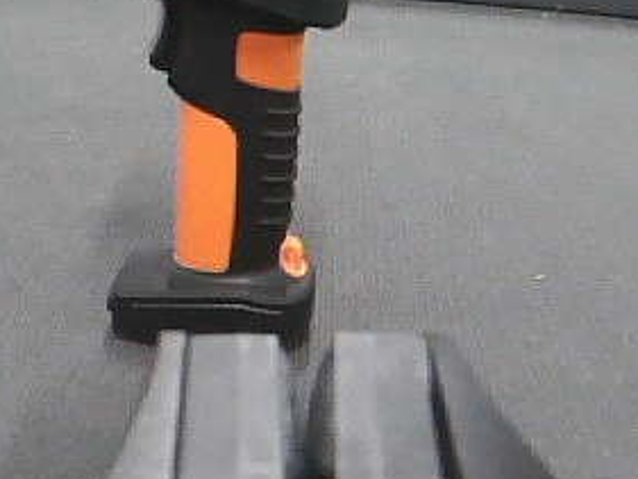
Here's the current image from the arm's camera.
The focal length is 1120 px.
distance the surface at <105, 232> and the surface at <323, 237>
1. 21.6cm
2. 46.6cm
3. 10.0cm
3. 10.0cm

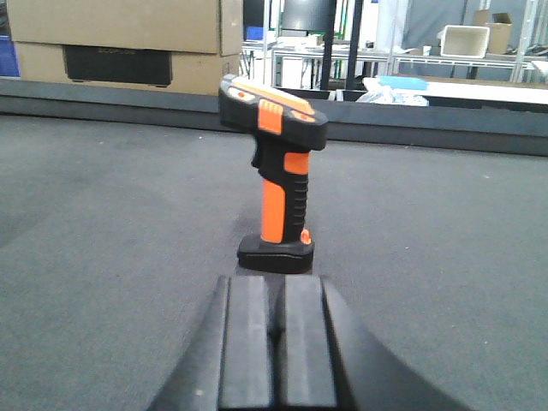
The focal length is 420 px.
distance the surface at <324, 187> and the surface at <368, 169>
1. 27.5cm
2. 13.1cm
2. 13.1cm

